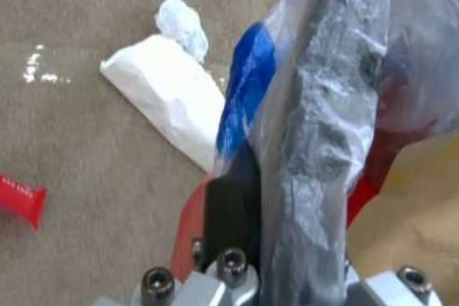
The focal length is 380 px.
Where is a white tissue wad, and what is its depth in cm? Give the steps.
Pixel: (153, 73)
Opposite edges: (150, 121), (203, 69)
Apparent span = sqrt((203 - 150)^2 + (121 - 69)^2) = 74 px
Actual span: about 10.7 cm
Depth = focal length * actual span / apparent span = 380 * 10.7 / 74 = 54.9 cm
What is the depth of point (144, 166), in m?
0.505
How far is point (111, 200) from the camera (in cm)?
46.7
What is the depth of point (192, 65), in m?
0.563
